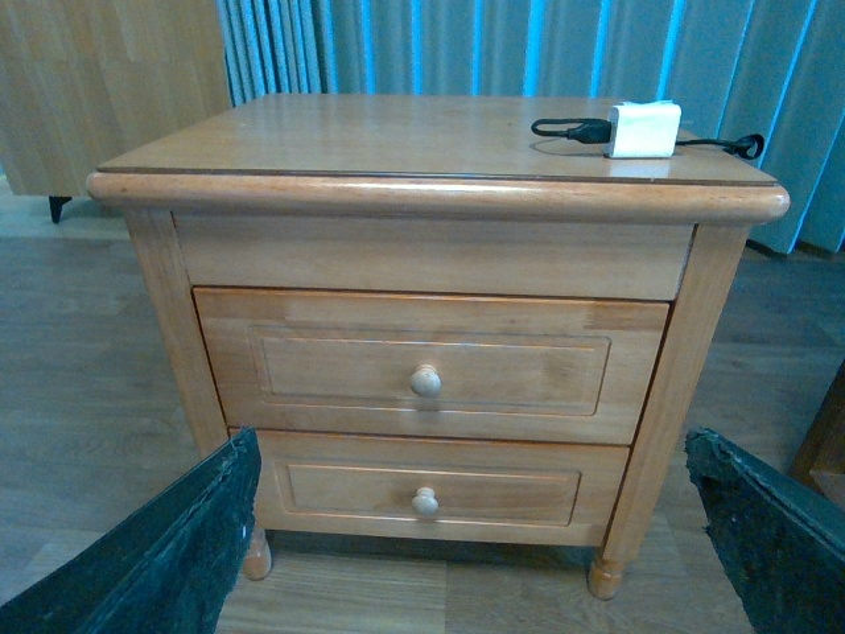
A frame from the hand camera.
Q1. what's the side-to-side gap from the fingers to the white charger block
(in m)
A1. right by 0.154 m

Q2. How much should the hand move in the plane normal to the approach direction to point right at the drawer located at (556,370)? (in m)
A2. right by 0.100 m, down by 0.180 m

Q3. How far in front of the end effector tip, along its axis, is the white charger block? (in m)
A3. 0.331 m

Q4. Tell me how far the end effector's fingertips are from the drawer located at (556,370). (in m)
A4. 0.348 m

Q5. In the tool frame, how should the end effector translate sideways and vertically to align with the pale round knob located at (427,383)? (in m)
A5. left by 0.006 m, down by 0.184 m

